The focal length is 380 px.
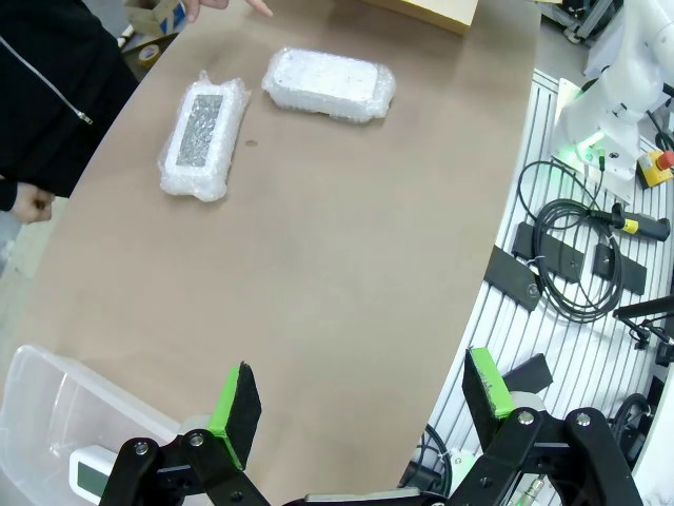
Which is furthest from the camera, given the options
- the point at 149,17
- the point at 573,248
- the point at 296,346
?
the point at 149,17

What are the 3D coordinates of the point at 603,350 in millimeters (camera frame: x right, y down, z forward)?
(519, 182, 594)

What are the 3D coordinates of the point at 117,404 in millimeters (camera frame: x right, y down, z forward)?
(-229, 155, 333)

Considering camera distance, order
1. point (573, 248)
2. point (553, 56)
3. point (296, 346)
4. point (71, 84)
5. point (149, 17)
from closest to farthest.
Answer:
point (296, 346), point (71, 84), point (573, 248), point (149, 17), point (553, 56)

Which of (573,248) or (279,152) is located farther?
(573,248)

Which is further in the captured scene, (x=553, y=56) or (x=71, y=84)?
(x=553, y=56)

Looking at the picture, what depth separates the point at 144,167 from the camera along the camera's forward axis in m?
0.492

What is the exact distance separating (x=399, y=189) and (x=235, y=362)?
0.303 m

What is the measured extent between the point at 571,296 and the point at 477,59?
1.490 feet

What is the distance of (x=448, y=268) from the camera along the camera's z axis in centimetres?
47.3

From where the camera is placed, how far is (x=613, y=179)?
657 mm

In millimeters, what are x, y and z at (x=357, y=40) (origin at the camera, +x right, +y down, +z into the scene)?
(35, -347, 548)

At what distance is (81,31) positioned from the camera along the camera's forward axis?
44.6cm

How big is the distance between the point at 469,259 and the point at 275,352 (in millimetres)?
271

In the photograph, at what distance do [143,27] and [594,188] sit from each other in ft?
6.774

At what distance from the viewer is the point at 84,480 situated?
13.86 inches

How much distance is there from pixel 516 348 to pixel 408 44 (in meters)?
0.541

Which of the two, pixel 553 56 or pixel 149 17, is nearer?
pixel 149 17

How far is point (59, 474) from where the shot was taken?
36.7 centimetres

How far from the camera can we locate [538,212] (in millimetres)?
648

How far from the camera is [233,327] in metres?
0.449

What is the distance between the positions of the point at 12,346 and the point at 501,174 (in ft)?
2.589

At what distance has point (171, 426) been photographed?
0.376 metres
